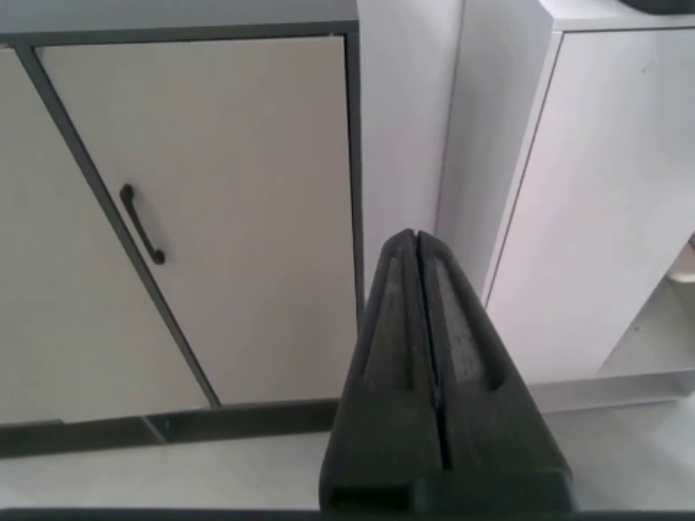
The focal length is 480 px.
Distance of the spot at pixel (x=161, y=70) from the lens in centimeters? Digits only. 43.9
Does the camera see the spot at pixel (x=692, y=397) at a greater distance than the spot at pixel (x=65, y=64)? yes
So how far away from us is the spot at pixel (x=100, y=243) in this picture in centimeters? Digits only. 60.0
How far from the camera would you say the spot at pixel (x=576, y=77) is in centimeters? Digits only. 45.1
How far are the spot at pixel (x=65, y=64) and the spot at pixel (x=338, y=209) from each other in centimeters? Digits only. 28.7
In the actual world, the spot at pixel (x=692, y=397) is how far from the spot at pixel (x=238, y=437) in centimeters? Digits only. 105.9
For this image, determine the depth of the spot at pixel (x=338, y=209). In centimeters, please. Digits only. 55.8
